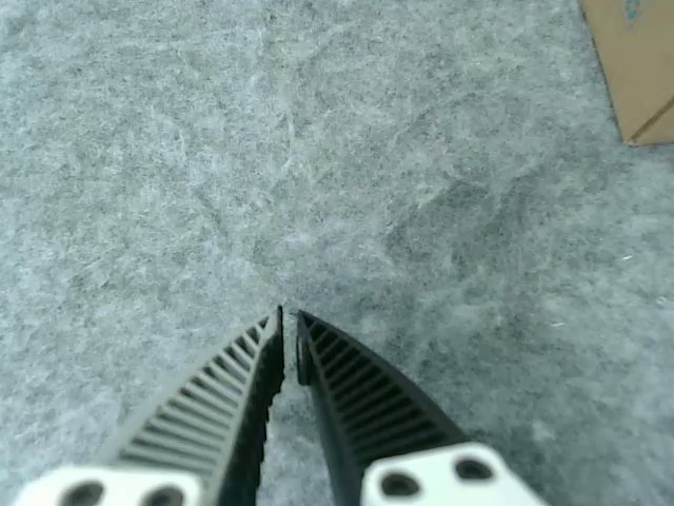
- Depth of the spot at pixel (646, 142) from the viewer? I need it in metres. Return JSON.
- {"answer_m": 0.163}
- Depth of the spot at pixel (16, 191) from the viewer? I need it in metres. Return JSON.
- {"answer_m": 0.171}
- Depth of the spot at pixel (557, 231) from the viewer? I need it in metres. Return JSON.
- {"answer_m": 0.158}
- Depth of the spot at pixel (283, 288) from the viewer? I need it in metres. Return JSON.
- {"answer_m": 0.156}
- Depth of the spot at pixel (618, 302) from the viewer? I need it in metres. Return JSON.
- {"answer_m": 0.150}
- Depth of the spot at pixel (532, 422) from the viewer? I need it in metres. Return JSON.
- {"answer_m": 0.141}
